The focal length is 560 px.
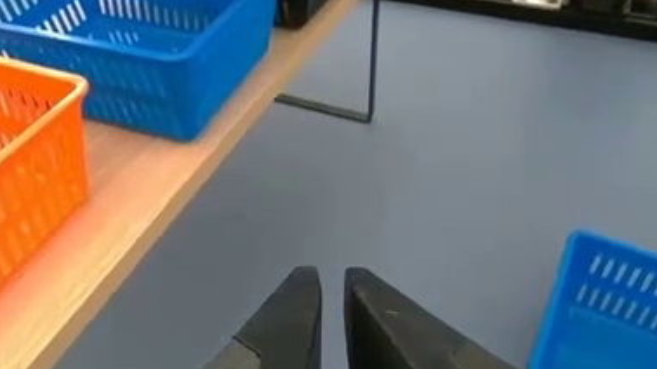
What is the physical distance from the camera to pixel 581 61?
586 mm

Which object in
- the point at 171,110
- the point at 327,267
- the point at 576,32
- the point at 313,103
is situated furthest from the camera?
the point at 576,32

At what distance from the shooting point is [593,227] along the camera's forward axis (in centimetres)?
43.0

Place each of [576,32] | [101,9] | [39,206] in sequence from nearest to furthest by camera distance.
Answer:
[39,206]
[101,9]
[576,32]

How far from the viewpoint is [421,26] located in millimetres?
642

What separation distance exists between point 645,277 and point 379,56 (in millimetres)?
344

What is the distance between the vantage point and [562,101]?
1.768 ft

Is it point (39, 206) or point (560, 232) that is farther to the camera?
point (560, 232)

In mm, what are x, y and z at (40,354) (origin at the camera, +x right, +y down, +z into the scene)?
(-104, 61, 192)

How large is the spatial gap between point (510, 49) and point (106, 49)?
1.562ft

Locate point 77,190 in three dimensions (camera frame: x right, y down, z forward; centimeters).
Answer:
(-10.7, 0.3, 23.1)

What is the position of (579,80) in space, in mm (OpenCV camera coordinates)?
(240, -99, 564)

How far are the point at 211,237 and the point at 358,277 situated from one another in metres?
0.339

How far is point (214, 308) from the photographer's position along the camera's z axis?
1.238 feet

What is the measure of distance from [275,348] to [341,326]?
30.7 centimetres

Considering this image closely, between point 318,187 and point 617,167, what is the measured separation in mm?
242

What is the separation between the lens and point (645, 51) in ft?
1.968

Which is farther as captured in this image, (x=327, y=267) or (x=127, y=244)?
(x=327, y=267)

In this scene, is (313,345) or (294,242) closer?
(313,345)

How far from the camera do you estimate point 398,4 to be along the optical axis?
681 millimetres

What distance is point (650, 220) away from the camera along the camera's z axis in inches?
17.09

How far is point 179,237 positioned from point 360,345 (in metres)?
0.357

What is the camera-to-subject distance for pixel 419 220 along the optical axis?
43.5cm
